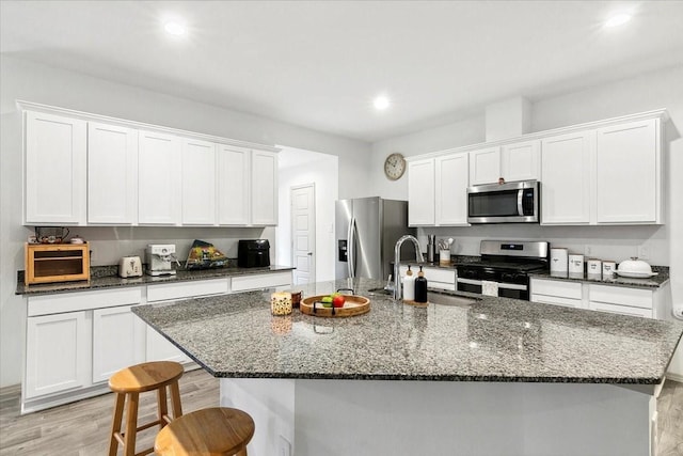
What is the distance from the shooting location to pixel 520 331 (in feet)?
4.82

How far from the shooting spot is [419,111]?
434 cm

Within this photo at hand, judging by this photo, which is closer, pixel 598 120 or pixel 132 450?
pixel 132 450

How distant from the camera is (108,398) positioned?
283cm

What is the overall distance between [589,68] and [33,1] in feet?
14.0

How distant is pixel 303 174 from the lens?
623cm

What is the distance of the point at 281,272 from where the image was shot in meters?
4.02

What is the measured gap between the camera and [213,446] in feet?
4.00

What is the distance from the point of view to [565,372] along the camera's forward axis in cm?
105

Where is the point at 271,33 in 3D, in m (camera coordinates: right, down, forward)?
(-0.52, -1.43, 2.62)

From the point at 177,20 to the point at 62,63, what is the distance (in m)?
1.43

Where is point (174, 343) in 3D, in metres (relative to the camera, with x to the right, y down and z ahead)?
(-0.65, 0.45, 1.38)

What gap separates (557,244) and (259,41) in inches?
138

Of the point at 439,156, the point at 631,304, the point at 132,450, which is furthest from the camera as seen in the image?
the point at 439,156

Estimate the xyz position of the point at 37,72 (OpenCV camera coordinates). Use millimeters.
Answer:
(-2614, -1342, 3062)

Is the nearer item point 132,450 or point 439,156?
point 132,450

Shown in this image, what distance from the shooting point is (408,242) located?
16.8 feet

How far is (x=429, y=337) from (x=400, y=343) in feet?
0.44

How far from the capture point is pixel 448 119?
4621 mm

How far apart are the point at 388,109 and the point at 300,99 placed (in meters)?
1.08

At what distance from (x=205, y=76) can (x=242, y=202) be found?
133 cm

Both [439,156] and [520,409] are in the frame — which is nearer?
[520,409]

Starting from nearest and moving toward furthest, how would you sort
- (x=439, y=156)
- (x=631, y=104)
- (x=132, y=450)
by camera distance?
(x=132, y=450), (x=631, y=104), (x=439, y=156)
